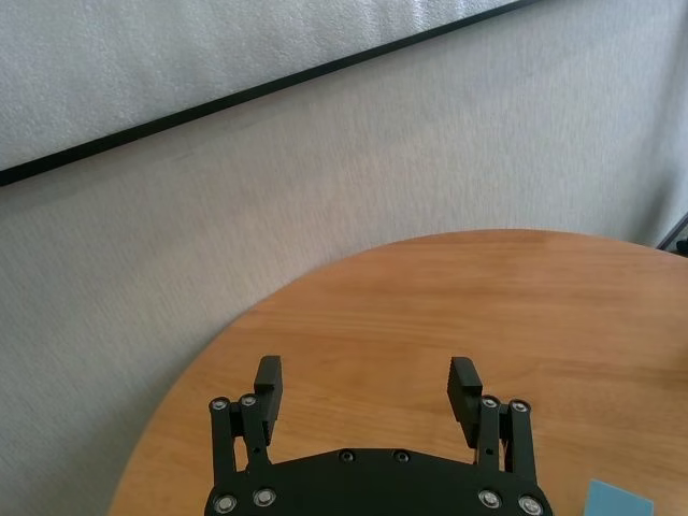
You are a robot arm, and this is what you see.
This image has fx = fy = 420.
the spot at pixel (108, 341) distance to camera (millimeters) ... 448
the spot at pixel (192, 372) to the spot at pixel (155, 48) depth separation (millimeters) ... 81
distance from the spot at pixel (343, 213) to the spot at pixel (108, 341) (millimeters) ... 334
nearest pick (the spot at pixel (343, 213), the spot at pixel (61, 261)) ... spot at pixel (61, 261)
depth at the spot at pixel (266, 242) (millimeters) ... 537
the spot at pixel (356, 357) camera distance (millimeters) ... 422
